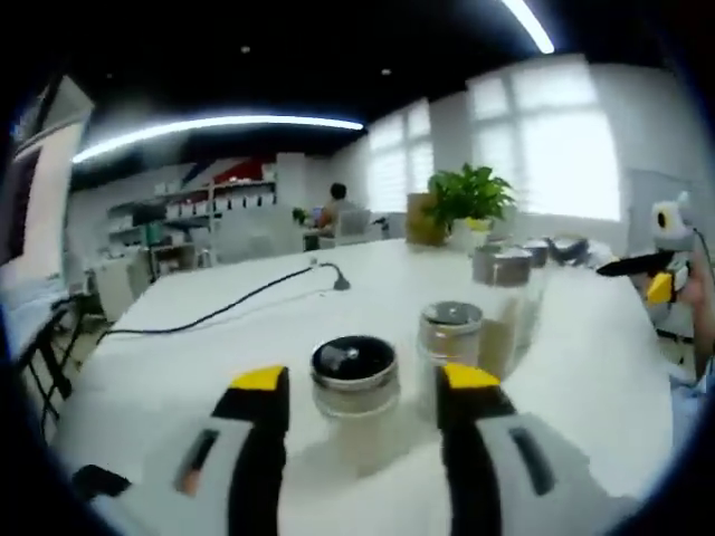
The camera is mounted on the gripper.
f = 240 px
The estimated depth of the spot at pixel [494, 150] from the camera is 6.8 feet.
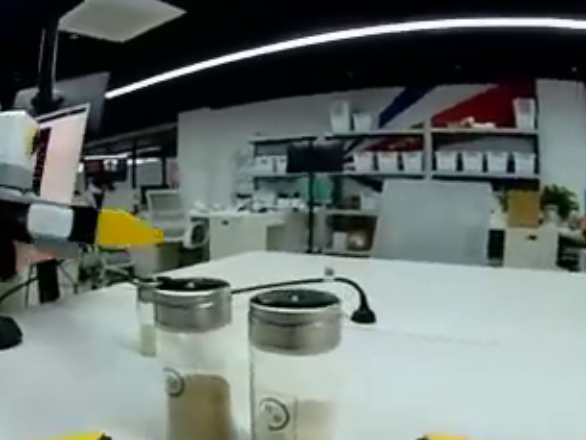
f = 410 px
The estimated depth of the spot at pixel [156, 394] from the camera is 1.1 feet.
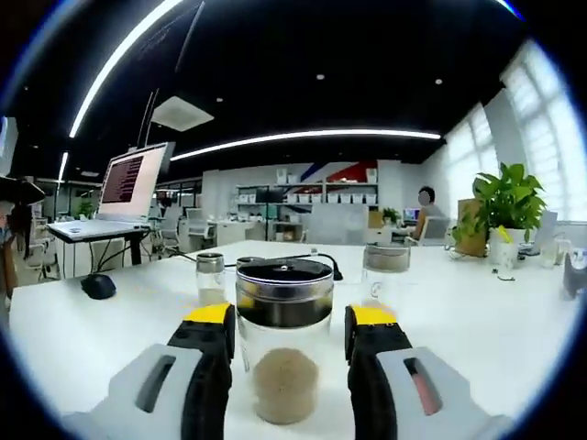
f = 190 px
The estimated depth of the spot at pixel [205, 343] from the camera is 0.2 feet.
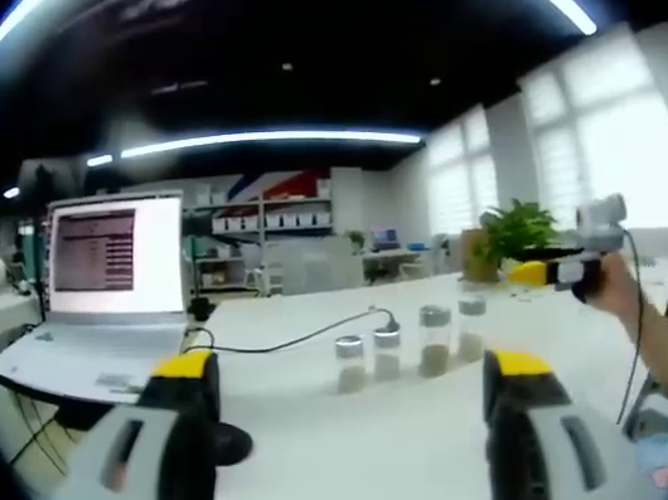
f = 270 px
The estimated depth of the spot at pixel [183, 397] from the camera is 0.2 feet.
